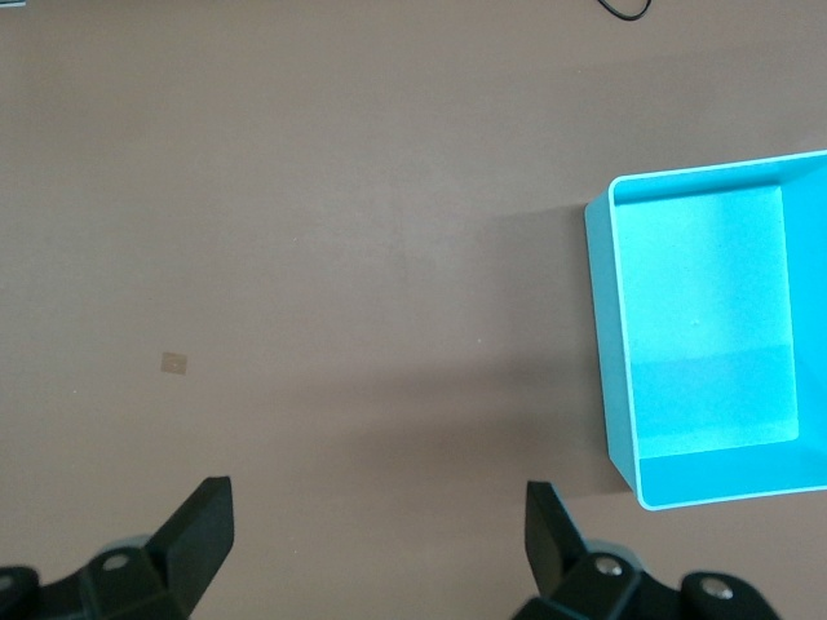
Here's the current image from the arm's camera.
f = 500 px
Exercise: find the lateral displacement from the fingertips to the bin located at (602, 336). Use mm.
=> The side offset from the fingertips to the bin located at (602, 336) works out to 217 millimeters to the right.
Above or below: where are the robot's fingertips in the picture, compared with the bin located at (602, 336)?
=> The robot's fingertips appear below the bin located at (602, 336) in the picture.
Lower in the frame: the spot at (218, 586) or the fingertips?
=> The spot at (218, 586) is lower in the frame.
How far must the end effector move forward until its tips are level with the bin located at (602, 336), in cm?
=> Projected onto the approach axis, the distance from the fingertips to the bin located at (602, 336) comes to 37.8 centimeters.
